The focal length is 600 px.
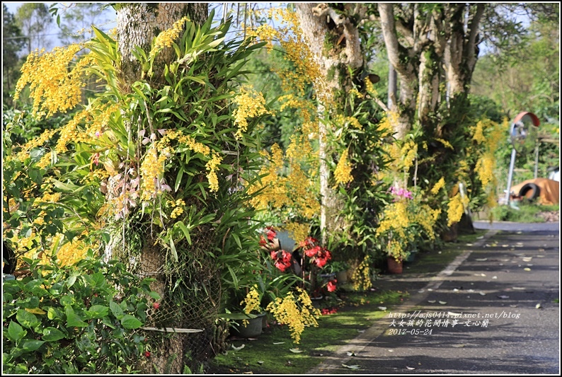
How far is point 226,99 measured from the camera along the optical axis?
4.16 m

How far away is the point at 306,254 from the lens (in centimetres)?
656

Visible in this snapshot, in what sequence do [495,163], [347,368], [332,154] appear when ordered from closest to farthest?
[347,368] → [332,154] → [495,163]

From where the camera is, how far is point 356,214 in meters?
7.22

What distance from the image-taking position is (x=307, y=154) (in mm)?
5242

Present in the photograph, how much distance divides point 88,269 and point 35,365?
2.22 feet

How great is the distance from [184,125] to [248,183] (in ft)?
2.47

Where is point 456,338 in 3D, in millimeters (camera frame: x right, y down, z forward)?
(1639, 1398, 5605)

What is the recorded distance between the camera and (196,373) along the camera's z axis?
4094mm

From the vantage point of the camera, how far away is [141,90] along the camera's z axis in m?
3.86

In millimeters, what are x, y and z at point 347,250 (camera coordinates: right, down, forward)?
(811, 747, 7297)

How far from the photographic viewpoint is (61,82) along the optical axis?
4.14 meters

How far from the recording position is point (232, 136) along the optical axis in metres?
4.14

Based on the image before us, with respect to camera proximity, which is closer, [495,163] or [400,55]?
[400,55]

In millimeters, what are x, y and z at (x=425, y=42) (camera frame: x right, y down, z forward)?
(2611, -2643, 10906)

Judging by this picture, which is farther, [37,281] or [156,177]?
[156,177]

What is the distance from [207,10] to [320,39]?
3.37 m

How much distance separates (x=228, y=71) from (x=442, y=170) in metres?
7.94

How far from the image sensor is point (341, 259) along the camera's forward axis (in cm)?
726

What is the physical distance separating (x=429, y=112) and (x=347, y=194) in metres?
4.52

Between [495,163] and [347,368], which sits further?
[495,163]

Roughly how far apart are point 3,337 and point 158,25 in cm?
219

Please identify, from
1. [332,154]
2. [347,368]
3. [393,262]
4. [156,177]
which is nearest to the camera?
[156,177]
